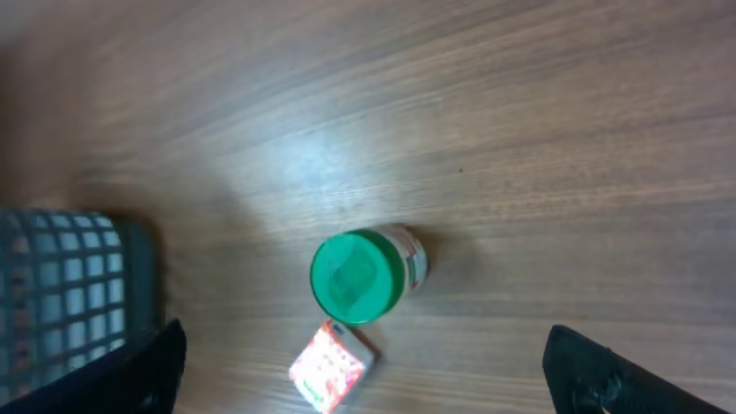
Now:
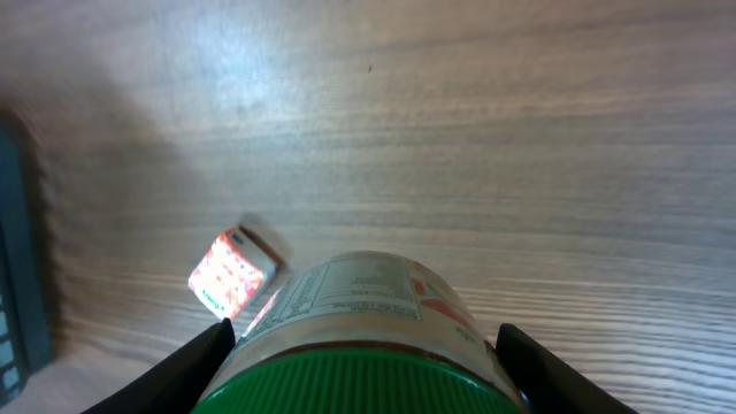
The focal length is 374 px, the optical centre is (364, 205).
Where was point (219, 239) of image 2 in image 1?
[321, 329]
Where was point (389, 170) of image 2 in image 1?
[484, 261]
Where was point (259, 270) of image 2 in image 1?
[359, 361]
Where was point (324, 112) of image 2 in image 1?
[419, 209]
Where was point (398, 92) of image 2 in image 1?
[489, 189]
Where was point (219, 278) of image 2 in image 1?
[319, 369]
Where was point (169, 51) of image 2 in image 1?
[282, 164]
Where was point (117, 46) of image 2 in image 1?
[239, 162]
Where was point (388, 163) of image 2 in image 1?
[483, 254]
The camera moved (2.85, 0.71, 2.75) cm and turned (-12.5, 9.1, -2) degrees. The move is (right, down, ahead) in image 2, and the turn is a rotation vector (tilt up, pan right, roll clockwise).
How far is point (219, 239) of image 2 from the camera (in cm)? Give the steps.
Same point in image 1: (321, 329)
Lens distortion: small
Without the rotation = (321, 329) rotated by (12.5, -9.1, 2) degrees = (260, 243)
Parallax in x = 260 - 219 = 41 px
Pixels from centre = 260 - 364 = -104 px
Depth = (focal length * move right - pixels from centre * move ahead) / parallax = (374 * 2.85 - (-104) * 2.75) / 41 = (1065.9 - (-286)) / 41 = 1351.9 / 41 = 33.0 cm
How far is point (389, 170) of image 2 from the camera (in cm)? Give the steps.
Same point in image 1: (484, 261)
Lens distortion: small
Without the rotation = (484, 261) rotated by (12.5, -9.1, 2) degrees = (420, 181)
Parallax in x = 420 - 389 = 31 px
Pixels from centre = 420 - 364 = 56 px
Depth = (focal length * move right - pixels from centre * move ahead) / parallax = (374 * 2.85 - 56 * 2.75) / 31 = (1065.9 - 154) / 31 = 911.9 / 31 = 29.4 cm
